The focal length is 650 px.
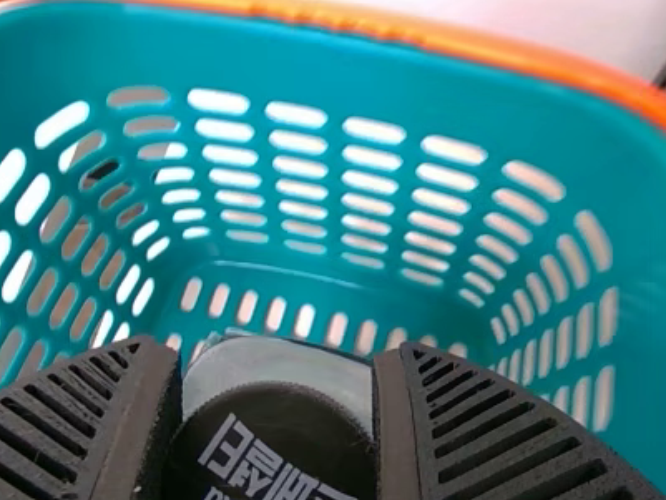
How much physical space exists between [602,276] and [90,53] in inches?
8.34

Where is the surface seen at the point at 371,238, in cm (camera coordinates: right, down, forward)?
(2.0, -0.6, 34.6)

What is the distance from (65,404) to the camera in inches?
3.83

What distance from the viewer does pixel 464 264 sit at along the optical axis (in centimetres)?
33.5

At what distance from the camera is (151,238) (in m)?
0.358

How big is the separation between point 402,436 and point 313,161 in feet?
0.728

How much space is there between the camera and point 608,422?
205 millimetres

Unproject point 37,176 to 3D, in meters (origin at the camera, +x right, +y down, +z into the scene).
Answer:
(-0.123, -0.030, 0.270)

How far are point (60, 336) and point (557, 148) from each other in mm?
233

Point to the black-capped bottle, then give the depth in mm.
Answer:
(271, 484), 105 mm

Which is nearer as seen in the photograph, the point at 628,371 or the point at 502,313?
the point at 628,371

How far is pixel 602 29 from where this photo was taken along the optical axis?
1.951ft

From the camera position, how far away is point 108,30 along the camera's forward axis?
250 mm

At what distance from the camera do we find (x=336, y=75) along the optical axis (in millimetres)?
253

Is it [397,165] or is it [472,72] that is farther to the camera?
[397,165]

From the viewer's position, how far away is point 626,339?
207 mm

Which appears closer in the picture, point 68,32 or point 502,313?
point 68,32

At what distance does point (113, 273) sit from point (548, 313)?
8.48 inches
